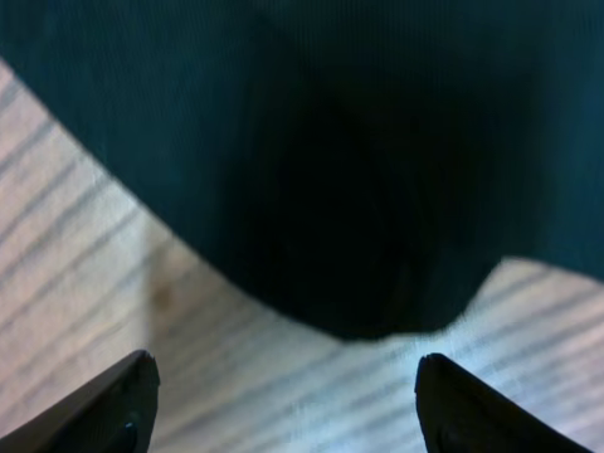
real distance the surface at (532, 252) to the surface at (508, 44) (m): 0.052
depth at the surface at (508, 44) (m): 0.096
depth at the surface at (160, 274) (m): 0.110
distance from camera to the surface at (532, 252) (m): 0.108
